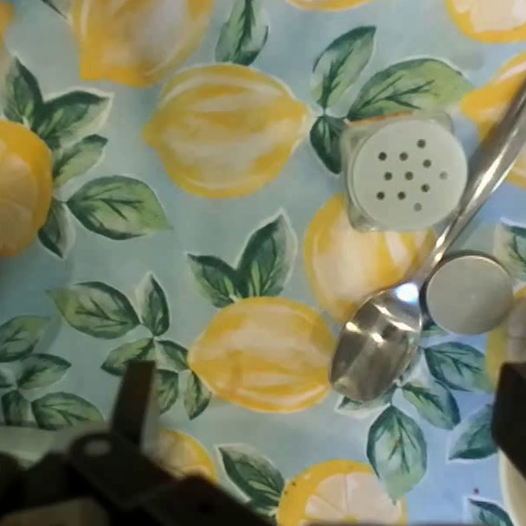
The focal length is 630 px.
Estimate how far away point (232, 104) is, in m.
0.33
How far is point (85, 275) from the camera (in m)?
0.36
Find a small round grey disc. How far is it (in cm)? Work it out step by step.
Position in the image: (470, 293)
Edge pixels: (443, 328), (497, 261)
Size in the image = sqrt((497 - 443)^2 + (328 - 261)^2) = 86 px
Actual size ≈ 4.2 cm
Depth = focal length * actual size / size in the image = 630 * 4.2 / 86 = 30.8 cm
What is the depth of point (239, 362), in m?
0.36
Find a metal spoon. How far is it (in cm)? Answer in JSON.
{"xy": [507, 144], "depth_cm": 30.6}
